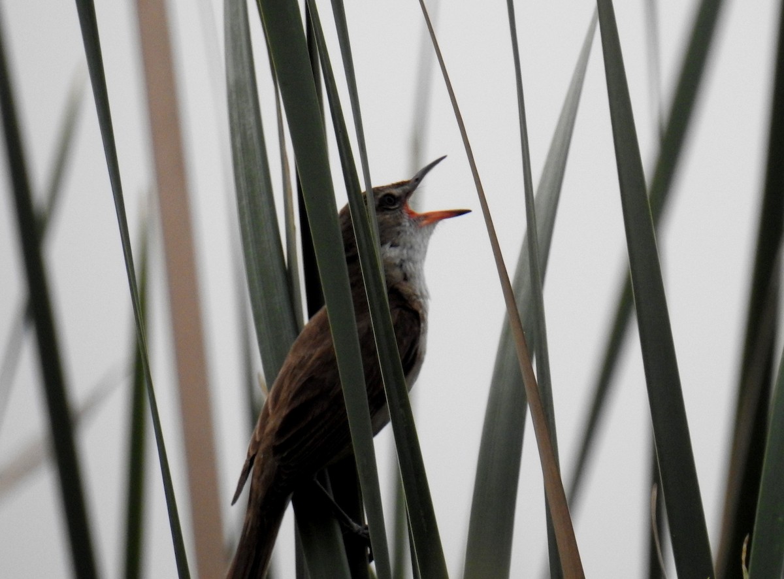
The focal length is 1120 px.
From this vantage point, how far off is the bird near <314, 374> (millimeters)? Around 406 mm.
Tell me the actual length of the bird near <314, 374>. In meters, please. Around 0.170 m.
